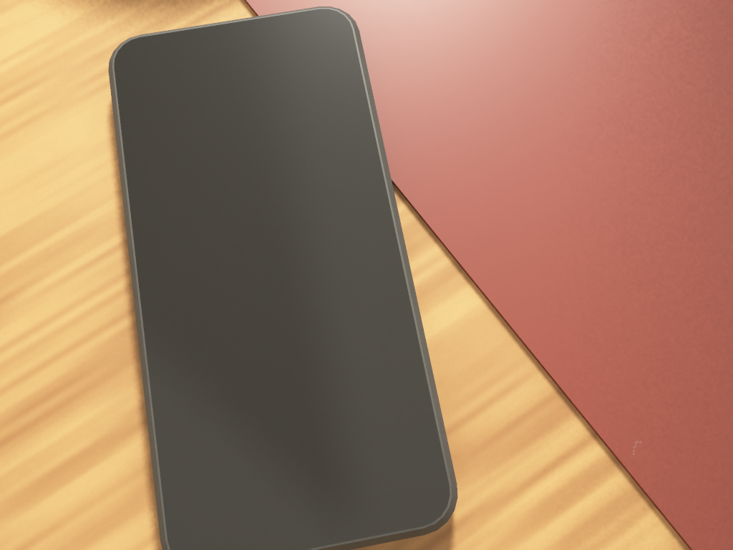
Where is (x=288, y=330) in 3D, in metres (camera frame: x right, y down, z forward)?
(-0.019, 0.014, 0.205)

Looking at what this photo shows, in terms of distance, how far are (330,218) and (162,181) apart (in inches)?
1.76

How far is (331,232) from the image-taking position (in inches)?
8.39

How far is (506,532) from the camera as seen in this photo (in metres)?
0.201

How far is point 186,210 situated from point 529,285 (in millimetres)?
90

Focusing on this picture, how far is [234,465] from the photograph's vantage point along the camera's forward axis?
0.196 metres

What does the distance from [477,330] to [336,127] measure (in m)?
0.065

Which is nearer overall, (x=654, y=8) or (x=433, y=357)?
(x=433, y=357)

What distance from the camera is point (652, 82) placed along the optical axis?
0.775 feet

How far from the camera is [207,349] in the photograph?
0.669 feet

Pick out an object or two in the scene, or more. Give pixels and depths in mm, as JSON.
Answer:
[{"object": "phone", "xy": [273, 291], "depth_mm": 208}]

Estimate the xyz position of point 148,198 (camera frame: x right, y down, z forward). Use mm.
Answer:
(-56, -20, 216)

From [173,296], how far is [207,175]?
3.3 cm

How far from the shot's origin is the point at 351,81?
226mm

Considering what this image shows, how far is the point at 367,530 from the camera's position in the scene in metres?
0.192

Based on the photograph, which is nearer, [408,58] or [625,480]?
[625,480]

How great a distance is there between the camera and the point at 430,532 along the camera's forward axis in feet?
0.633

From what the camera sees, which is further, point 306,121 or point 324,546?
point 306,121
